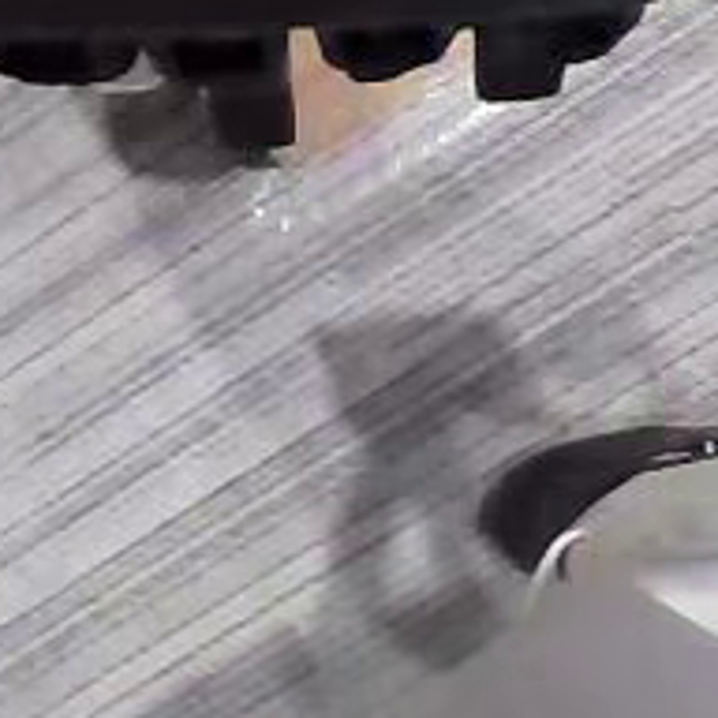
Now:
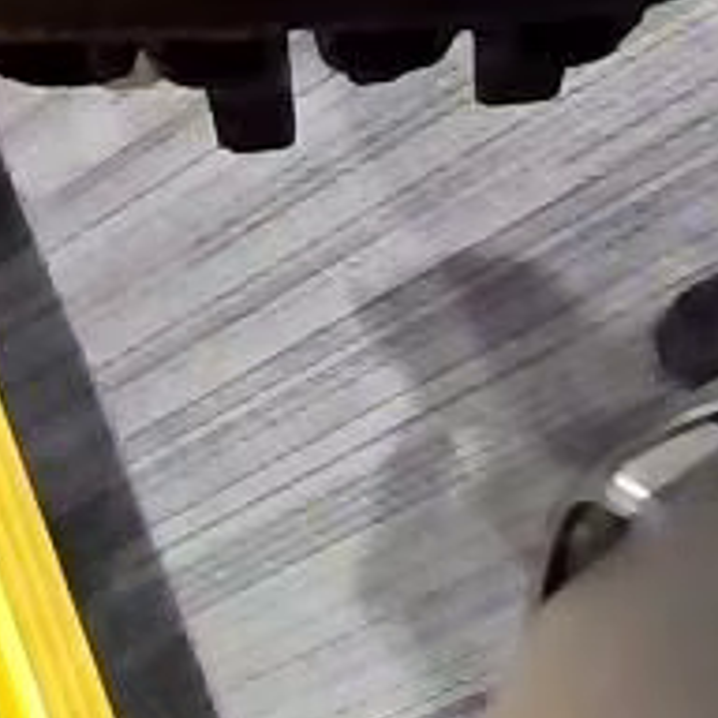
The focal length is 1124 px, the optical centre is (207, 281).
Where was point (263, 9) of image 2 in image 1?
on the gripper
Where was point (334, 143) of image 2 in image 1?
[165, 341]
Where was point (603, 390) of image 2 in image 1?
[432, 582]
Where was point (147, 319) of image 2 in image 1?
out of view
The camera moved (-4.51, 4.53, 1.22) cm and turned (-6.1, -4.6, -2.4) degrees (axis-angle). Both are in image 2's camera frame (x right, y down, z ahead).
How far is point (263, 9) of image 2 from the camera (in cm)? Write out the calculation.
Match in image 1: it moves with the camera, so can't triangulate
Depth ≈ 7.7 cm
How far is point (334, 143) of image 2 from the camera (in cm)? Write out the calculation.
Match in image 1: (165, 341)
Lens distortion: small
With the camera's turn undone = (165, 341) rotated by (6.1, 4.6, 2.4) degrees = (255, 221)
Disparity in x = 255 - 334 = -79 px
Pixels from centre = 255 - 207 = 48 px
Depth = (focal length × move right - pixels from centre × move ahead) / disparity = (1124 × (-4.51) - 48 × 1.22) / (-79) = (-5069.24 - 58.56) / (-79) = -5127.8 / (-79) = 64.9 cm
